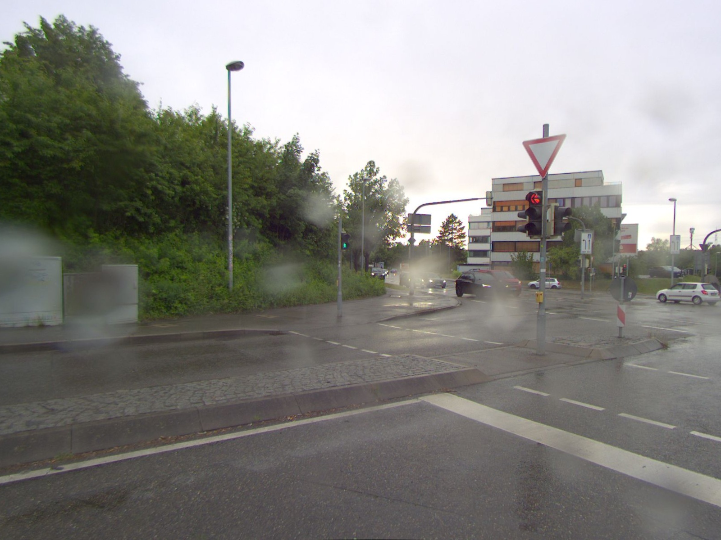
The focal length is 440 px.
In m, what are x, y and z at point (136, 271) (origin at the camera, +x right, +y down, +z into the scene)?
(-6.96, 0.05, 14.06)

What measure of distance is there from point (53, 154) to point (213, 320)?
21.8ft

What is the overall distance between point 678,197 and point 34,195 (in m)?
42.2

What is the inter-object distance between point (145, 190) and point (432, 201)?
62.7 feet

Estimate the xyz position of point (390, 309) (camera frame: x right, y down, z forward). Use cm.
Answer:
(111, 141, 1640)

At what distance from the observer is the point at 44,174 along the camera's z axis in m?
13.4

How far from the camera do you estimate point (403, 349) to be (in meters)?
8.60

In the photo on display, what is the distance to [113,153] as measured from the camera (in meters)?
14.2

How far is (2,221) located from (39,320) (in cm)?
443

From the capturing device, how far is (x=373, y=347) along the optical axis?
8.69 metres

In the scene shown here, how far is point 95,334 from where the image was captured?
920 centimetres

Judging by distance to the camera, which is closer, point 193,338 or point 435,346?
point 435,346

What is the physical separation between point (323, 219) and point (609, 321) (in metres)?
18.8

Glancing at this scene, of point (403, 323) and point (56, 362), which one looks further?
point (403, 323)

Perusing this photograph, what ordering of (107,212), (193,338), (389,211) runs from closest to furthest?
(193,338) → (107,212) → (389,211)

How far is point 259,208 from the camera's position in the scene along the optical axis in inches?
846

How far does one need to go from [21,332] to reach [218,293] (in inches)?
214

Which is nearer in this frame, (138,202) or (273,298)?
(138,202)

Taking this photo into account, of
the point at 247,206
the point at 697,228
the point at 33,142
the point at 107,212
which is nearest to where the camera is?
the point at 33,142

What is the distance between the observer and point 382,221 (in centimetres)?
5229

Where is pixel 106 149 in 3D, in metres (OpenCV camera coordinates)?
(-7.53, -3.46, 13.49)

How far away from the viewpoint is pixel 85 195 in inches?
547

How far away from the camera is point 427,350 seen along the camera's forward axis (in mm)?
8545
